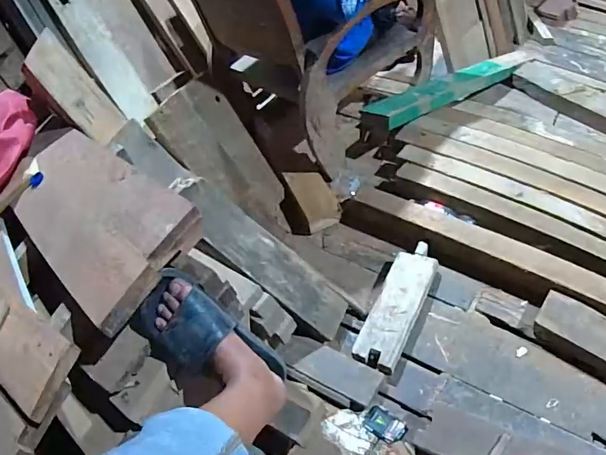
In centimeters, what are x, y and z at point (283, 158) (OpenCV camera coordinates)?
(-6.7, -22.6, 151.2)

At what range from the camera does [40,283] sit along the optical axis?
0.805 m

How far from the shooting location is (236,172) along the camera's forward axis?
125.2cm

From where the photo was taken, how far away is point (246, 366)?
0.617 meters

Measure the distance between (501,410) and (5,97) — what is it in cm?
145.6

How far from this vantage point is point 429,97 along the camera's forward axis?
142.7 cm

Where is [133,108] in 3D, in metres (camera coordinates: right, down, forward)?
(-0.457, -0.321, 1.141)

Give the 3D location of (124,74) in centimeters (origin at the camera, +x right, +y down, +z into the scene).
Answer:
(-49.4, -41.9, 114.0)

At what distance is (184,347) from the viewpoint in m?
0.633

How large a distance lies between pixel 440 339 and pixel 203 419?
80.0 cm

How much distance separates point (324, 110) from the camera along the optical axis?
1.283m

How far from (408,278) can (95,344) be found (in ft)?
2.645

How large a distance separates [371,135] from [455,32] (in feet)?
1.770

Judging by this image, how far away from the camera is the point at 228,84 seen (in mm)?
1504

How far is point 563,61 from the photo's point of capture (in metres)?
1.663

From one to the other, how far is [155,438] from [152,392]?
283mm

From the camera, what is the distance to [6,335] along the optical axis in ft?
1.890
